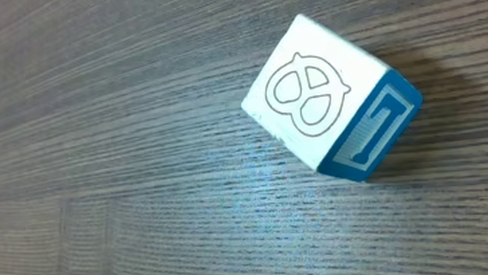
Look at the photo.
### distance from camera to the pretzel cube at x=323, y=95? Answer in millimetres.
103 millimetres

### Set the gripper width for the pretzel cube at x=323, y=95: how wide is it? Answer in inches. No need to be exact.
1 inch

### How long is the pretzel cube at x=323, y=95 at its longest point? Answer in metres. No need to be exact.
0.04 metres

